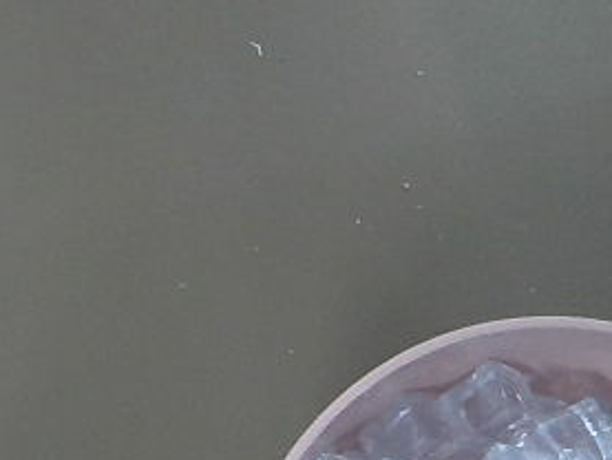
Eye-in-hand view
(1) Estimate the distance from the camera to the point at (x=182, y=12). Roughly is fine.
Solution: 0.43 m
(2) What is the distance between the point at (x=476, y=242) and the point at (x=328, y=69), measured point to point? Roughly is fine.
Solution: 0.09 m
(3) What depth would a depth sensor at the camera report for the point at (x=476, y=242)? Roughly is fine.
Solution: 0.42 m
